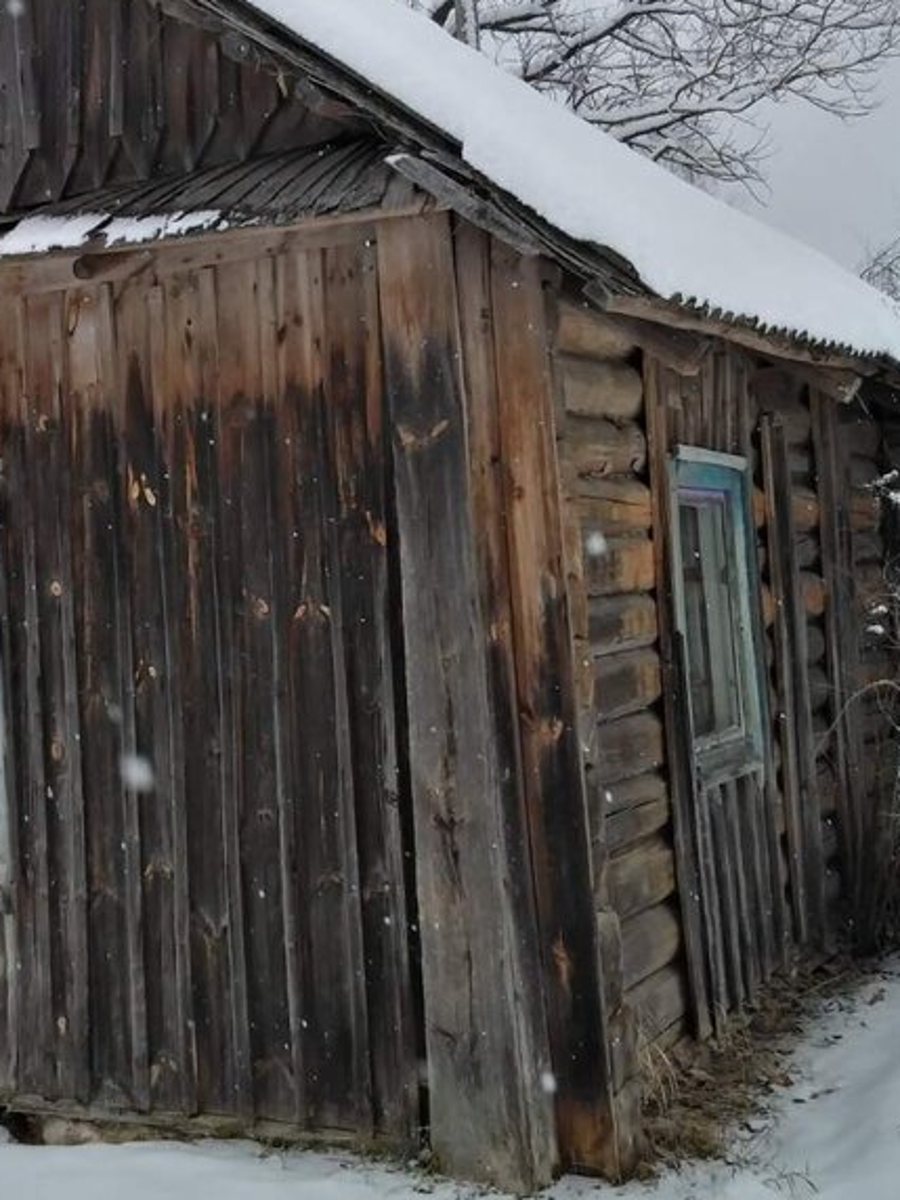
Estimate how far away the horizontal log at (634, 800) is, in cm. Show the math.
Edges: (599, 806), (669, 806)
Actual size: about 23.3 cm
Size in pixels = 669 - 599 = 70 px
Focal length: about 1580 px
Depth = focal length * actual size / size in pixels = 1580 * 23.3 / 70 = 525.9 cm
